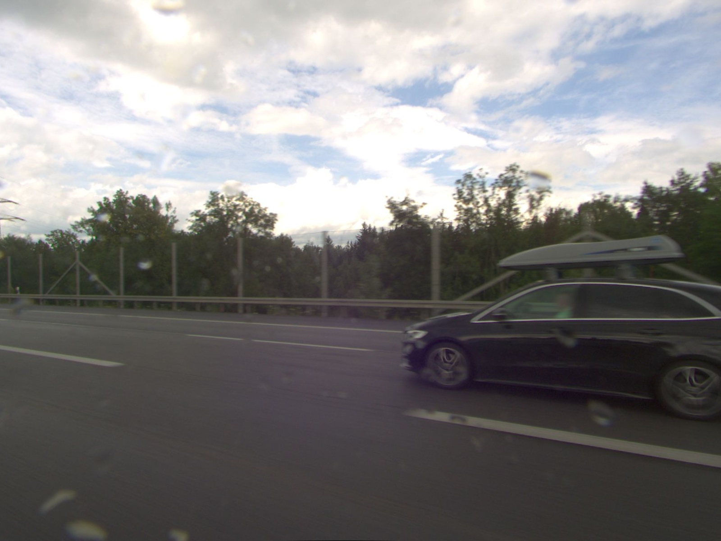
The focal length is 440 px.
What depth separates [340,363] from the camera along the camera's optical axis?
820 centimetres

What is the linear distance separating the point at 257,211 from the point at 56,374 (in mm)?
55204

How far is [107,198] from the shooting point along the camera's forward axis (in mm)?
68123

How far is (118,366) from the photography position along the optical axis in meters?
7.71

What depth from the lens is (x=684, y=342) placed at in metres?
4.95

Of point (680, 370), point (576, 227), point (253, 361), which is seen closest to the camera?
point (680, 370)

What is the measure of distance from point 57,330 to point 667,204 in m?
51.5

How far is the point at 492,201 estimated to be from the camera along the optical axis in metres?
58.3

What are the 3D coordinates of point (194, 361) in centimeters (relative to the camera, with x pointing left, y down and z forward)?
(317, 167, 825)

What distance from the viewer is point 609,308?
5544mm

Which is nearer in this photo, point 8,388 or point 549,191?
point 8,388

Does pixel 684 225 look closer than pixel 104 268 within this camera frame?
Yes

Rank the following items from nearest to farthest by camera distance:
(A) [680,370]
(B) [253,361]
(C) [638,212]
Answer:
(A) [680,370] < (B) [253,361] < (C) [638,212]

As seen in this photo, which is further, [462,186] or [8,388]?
[462,186]

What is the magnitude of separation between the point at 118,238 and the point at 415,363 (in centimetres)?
7028

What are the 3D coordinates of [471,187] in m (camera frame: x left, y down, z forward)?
(-13.68, -9.90, 55.81)

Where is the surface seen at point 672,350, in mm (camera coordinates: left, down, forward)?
(-3374, 835, 4949)

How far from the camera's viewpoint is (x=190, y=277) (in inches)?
2136

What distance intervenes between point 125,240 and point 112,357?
215ft

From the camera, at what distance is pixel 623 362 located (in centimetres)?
514

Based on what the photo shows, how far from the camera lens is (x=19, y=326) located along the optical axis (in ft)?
50.3

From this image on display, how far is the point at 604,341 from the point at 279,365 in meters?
5.12

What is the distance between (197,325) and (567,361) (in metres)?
13.3
